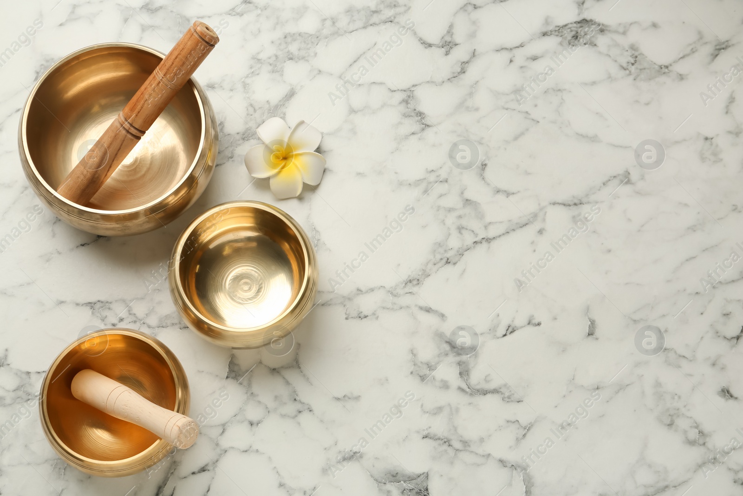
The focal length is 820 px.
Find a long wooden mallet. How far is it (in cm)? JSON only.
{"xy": [138, 115], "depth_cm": 63.4}
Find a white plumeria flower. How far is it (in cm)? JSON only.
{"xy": [286, 157], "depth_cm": 70.5}
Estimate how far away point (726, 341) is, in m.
0.73
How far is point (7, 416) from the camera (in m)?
0.68
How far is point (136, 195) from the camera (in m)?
0.68
